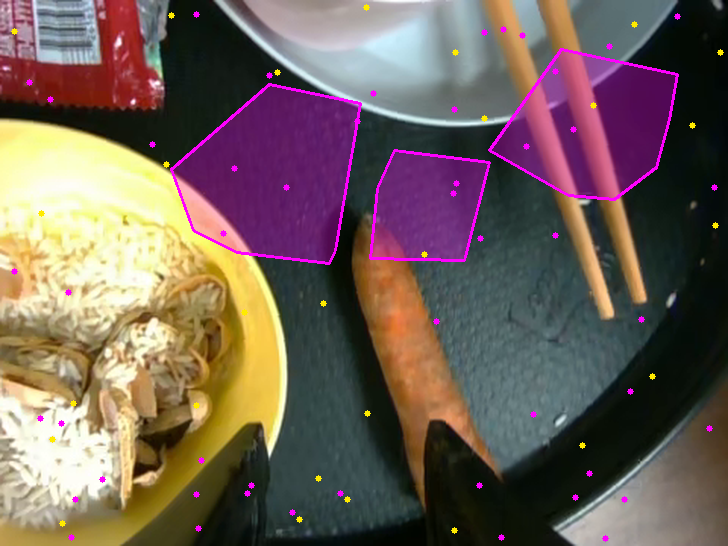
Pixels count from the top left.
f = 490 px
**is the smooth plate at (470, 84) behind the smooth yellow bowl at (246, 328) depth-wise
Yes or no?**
yes

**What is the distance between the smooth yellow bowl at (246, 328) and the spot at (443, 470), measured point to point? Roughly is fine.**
around 90 millimetres

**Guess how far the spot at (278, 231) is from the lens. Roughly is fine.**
around 171 millimetres

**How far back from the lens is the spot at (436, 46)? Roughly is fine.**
around 172 millimetres

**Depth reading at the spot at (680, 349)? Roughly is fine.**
around 215 millimetres

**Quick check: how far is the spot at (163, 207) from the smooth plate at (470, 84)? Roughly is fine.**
around 113 millimetres

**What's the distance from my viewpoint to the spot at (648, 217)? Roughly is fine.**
around 206 millimetres

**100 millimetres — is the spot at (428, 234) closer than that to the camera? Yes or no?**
no

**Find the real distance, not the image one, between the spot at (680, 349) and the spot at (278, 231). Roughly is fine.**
around 179 millimetres

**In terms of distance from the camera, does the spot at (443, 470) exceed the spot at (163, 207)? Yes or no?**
no

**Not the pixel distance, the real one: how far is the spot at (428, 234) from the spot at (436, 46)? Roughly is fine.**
around 66 millimetres

